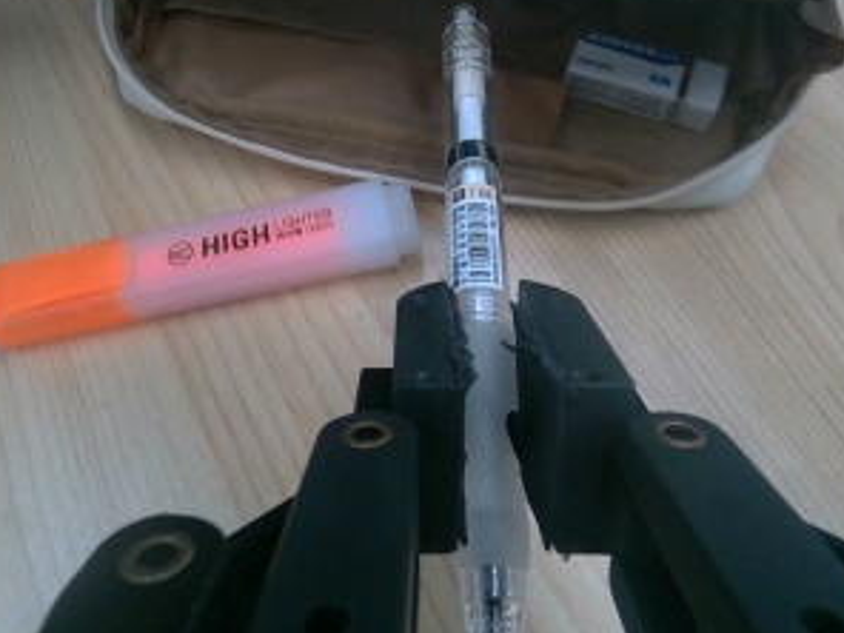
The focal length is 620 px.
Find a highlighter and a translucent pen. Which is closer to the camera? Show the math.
Highlighter: pixel (109, 283), depth ≈ 16.5 cm
Translucent pen: pixel (494, 506), depth ≈ 8.5 cm
Comparison: 8.5 < 16.5
Closer to the camera: translucent pen
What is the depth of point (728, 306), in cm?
16.2
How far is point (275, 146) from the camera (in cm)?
18.7
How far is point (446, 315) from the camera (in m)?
0.088
